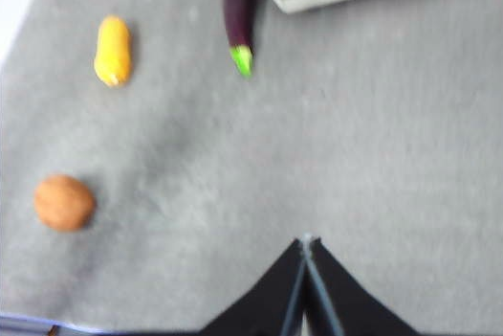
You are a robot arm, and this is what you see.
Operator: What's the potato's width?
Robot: 7.4 centimetres
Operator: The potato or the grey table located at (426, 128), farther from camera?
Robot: the potato
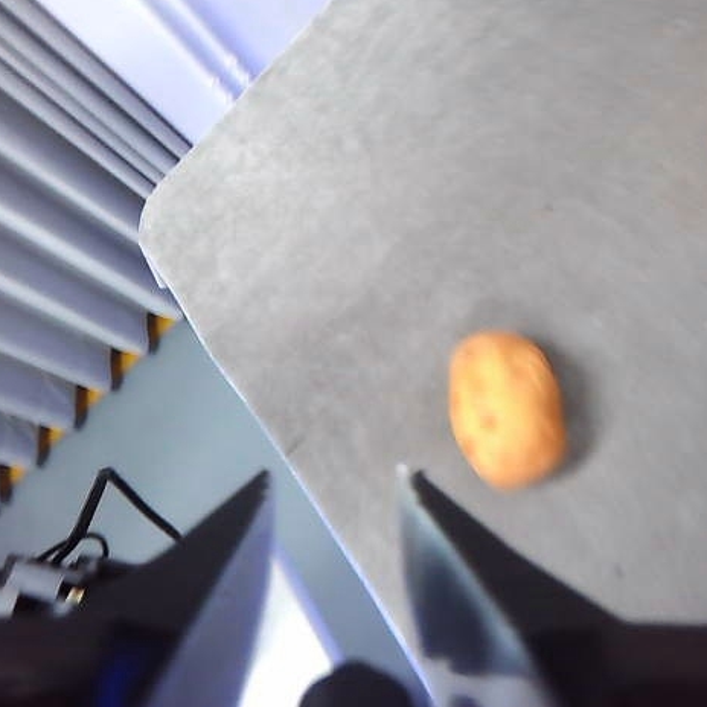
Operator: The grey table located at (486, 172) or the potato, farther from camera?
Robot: the grey table
